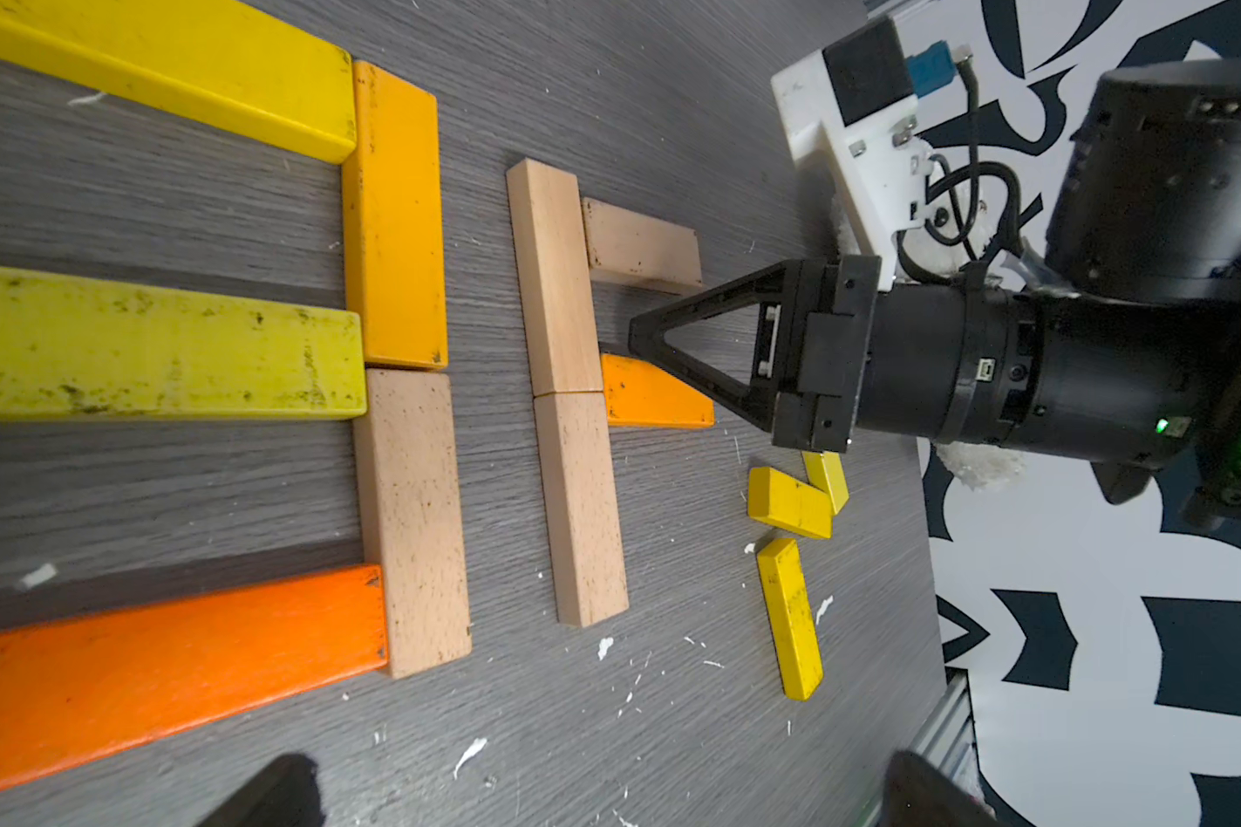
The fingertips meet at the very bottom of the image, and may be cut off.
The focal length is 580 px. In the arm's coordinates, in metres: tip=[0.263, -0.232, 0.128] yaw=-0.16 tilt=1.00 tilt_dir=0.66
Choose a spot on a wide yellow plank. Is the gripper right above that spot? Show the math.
Wide yellow plank: at (43, 345)
Where the gripper would land: (304, 698)
Offset right in the picture ≈ -0.068 m
Offset up in the picture ≈ 0.079 m
Picture right, in the arm's axes = (cos(yaw), sin(yaw)) = (cos(-0.16), sin(-0.16)) = (0.987, -0.159)
Picture up, in the arm's axes = (-sin(yaw), cos(yaw)) = (0.159, 0.987)
Move = offset right * picture right + offset up * picture up = -0.068 * (0.987, -0.159) + 0.079 * (0.159, 0.987) = (-0.055, 0.089) m
New position = tip + move = (0.263, -0.232) + (-0.055, 0.089) = (0.208, -0.143) m
Distance to move = sqrt((-0.055)^2 + 0.089^2) = 0.105 m
Lined up (within 0.02 m)? 0.105 >= 0.02, so no
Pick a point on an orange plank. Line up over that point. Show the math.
Orange plank: at (66, 691)
Where the gripper would land: (304, 698)
Offset right in the picture ≈ -0.055 m
Offset up in the picture ≈ 0.010 m
Picture right, in the arm's axes = (cos(yaw), sin(yaw)) = (cos(-0.16), sin(-0.16)) = (0.987, -0.159)
Picture up, in the arm's axes = (-sin(yaw), cos(yaw)) = (0.159, 0.987)
Move = offset right * picture right + offset up * picture up = -0.055 * (0.987, -0.159) + 0.010 * (0.159, 0.987) = (-0.053, 0.019) m
New position = tip + move = (0.263, -0.232) + (-0.053, 0.019) = (0.210, -0.213) m
Distance to move = sqrt((-0.053)^2 + 0.019^2) = 0.056 m
Already lined up (within 0.02 m)? 0.056 >= 0.02, so no
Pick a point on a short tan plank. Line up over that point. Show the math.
Short tan plank: at (404, 433)
Where the gripper would land: (304, 698)
Offset right in the picture ≈ 0.017 m
Offset up in the picture ≈ 0.076 m
Picture right, in the arm's axes = (cos(yaw), sin(yaw)) = (cos(-0.16), sin(-0.16)) = (0.987, -0.159)
Picture up, in the arm's axes = (-sin(yaw), cos(yaw)) = (0.159, 0.987)
Move = offset right * picture right + offset up * picture up = 0.017 * (0.987, -0.159) + 0.076 * (0.159, 0.987) = (0.029, 0.072) m
New position = tip + move = (0.263, -0.232) + (0.029, 0.072) = (0.292, -0.160) m
Distance to move = sqrt(0.029^2 + 0.072^2) = 0.078 m
Already lined up (within 0.02 m)? 0.078 >= 0.02, so no
